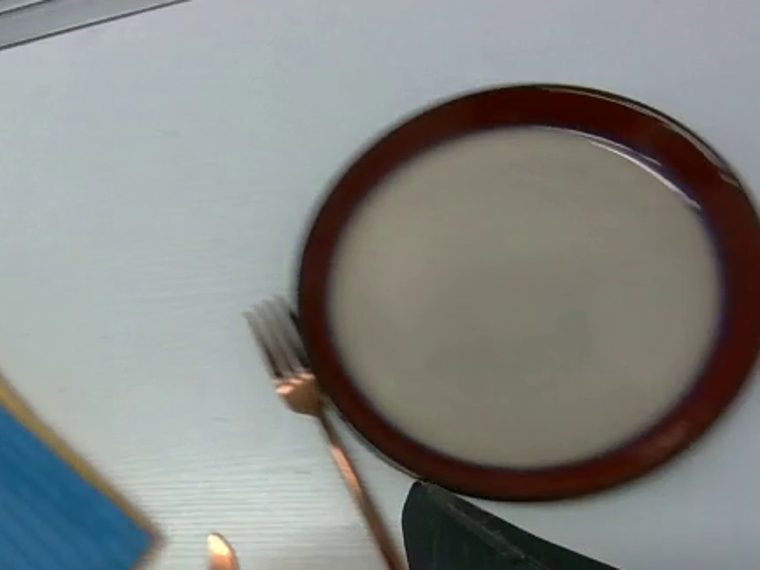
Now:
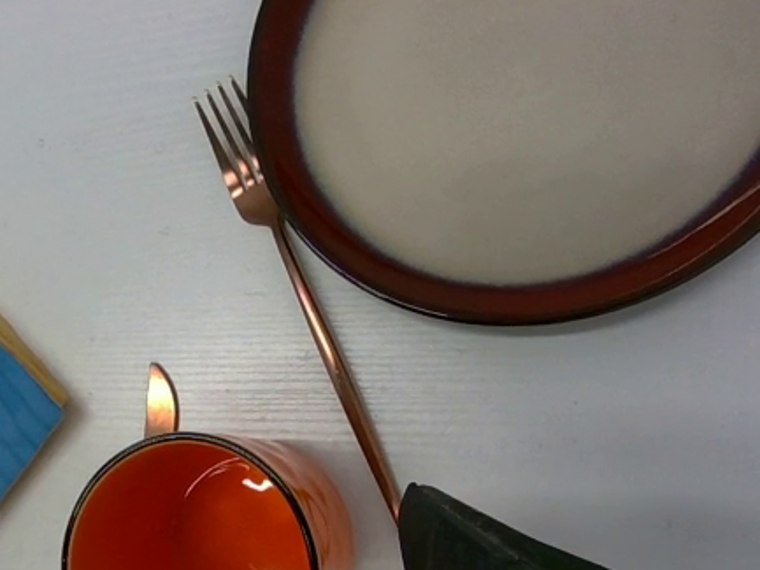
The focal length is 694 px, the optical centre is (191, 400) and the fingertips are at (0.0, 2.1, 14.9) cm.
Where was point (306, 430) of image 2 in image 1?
out of view
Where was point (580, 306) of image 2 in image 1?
[580, 484]
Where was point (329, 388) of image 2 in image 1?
[375, 555]
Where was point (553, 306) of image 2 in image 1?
[559, 484]
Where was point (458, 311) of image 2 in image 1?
[483, 490]
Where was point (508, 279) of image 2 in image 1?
[518, 462]
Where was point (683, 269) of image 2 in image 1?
[664, 455]
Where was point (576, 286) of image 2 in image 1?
[575, 468]
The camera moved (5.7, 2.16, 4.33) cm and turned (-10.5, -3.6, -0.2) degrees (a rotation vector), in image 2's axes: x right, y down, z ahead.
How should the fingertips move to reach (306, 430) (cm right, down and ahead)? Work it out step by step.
Match in image 1: out of view, so can't triangulate
Depth ≈ 28.9 cm
Right of the camera = (x - centre x) × depth / focal length = (306 - 191) × 28.9 / 694 = 4.8 cm
Down from the camera = (y - centre y) × depth / focal length = (430 - 400) × 28.9 / 694 = 1.2 cm
Offset = (right, down, depth) - fingertips = (4.8, 1.2, 28.9) - (0.0, 2.1, 14.9) = (4.8, -0.9, 14.0) cm
Would closing now pinch that exact spot? no
